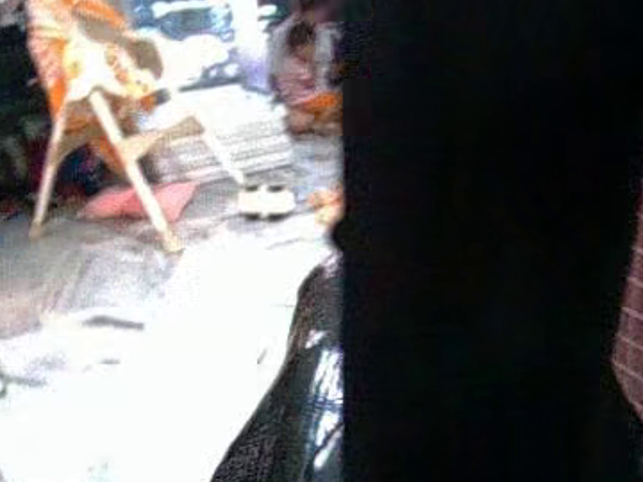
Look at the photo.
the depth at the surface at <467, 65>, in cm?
4.9 centimeters
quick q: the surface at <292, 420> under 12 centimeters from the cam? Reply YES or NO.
YES
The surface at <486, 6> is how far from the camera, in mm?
48 millimeters
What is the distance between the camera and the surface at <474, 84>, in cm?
4.9 centimeters
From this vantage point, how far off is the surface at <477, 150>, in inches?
2.0 inches
